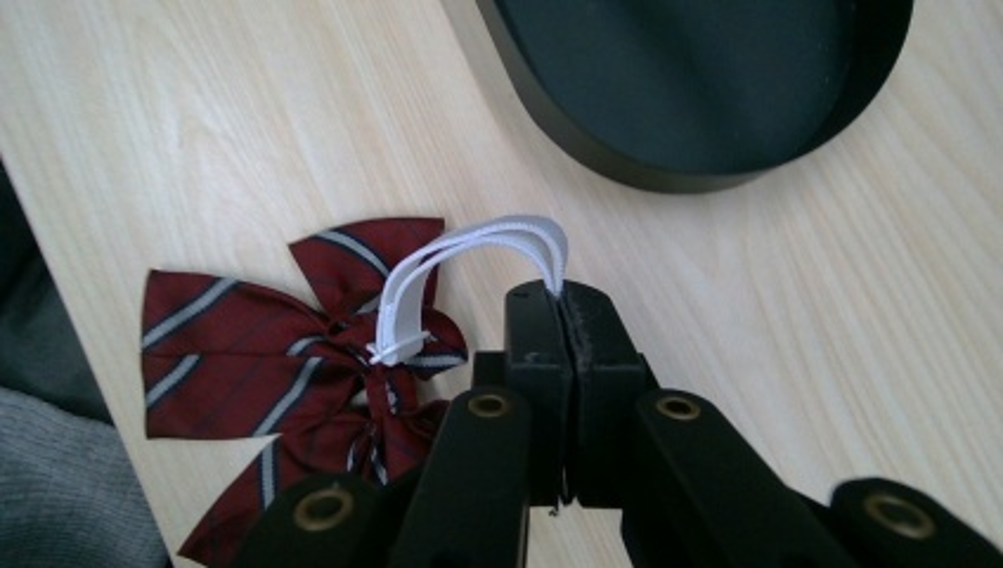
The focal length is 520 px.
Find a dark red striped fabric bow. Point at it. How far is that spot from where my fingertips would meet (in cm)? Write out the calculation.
Where the fingertips would meet: at (541, 313), depth ≈ 11.2 cm
Dark red striped fabric bow: at (259, 370), depth ≈ 19.3 cm
Ahead = object depth - fingertip depth = 19.3 - 11.2 = 8.1 cm
Right of the fingertips ≈ -10.0 cm
Down from the fingertips ≈ 2.6 cm
Distance = sqrt(ahead^2 + right^2 + down^2) = sqrt(8.1^2 + (-10.0)^2 + 2.6^2) = 13.1 cm
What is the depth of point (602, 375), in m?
0.076
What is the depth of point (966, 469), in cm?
21.2
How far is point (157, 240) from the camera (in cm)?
20.0
